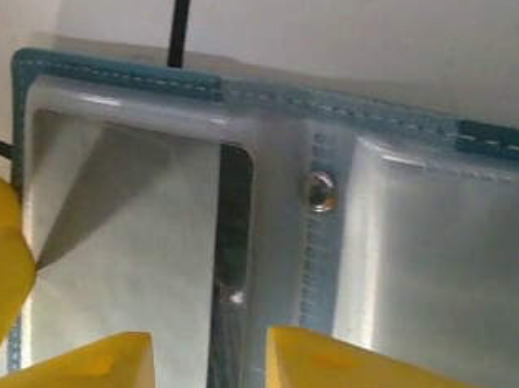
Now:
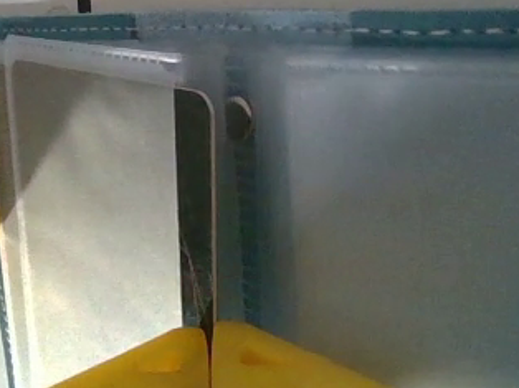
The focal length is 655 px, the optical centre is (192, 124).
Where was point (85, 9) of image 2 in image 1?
[175, 63]
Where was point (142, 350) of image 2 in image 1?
on the gripper
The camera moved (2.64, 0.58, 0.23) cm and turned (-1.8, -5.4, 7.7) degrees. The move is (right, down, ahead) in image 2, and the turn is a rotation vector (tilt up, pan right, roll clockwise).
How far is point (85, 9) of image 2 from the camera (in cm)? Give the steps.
Same point in image 1: (175, 63)
Lens distortion: small
With the camera's turn undone = (175, 63) rotated by (1.8, 5.4, -7.7) degrees = (227, 41)
Parallax in x = 227 - 85 = 142 px
Pixels from centre = 227 - 192 = 35 px
Depth = (focal length * move right - pixels from centre * move ahead) / parallax = (655 * 2.64 - 35 * 0.23) / 142 = (1729.2 - 8.05) / 142 = 1721.15 / 142 = 12.1 cm
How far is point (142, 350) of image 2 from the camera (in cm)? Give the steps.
Same point in image 1: it moves with the camera, so can't triangulate
Estimated depth ~ 8.2 cm
